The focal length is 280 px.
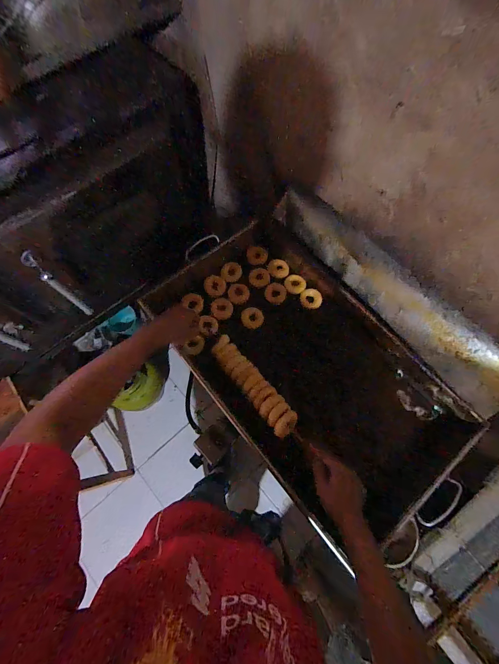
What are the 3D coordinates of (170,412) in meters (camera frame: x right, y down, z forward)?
(-0.438, 0.448, 1.578)

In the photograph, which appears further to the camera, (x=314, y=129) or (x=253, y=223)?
(x=253, y=223)

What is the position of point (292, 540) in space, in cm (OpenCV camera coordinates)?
(9.6, 46.4, 63.0)

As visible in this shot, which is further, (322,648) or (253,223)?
(253,223)

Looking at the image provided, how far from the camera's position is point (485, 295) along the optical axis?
26.46 inches

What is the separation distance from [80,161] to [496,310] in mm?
1049

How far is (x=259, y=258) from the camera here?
0.956 metres

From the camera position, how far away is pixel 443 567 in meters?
0.677

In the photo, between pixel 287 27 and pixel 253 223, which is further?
pixel 253 223

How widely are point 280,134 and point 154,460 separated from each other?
154.1 cm

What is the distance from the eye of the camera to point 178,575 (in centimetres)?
55.0

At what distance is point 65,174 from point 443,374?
1108 mm

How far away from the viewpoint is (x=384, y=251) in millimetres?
797

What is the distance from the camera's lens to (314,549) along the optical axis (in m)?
0.615

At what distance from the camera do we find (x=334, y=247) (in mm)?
889

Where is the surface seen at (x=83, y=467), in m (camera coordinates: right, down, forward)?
(-0.736, 0.600, 1.256)

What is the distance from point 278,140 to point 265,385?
0.699m

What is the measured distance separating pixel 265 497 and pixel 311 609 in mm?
214

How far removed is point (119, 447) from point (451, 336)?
1541mm

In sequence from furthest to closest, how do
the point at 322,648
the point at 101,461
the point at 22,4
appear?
the point at 101,461 → the point at 22,4 → the point at 322,648

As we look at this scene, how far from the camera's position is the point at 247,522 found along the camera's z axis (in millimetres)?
653

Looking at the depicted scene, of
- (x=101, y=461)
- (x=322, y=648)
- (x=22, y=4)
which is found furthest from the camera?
(x=101, y=461)

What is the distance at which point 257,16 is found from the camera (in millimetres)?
660
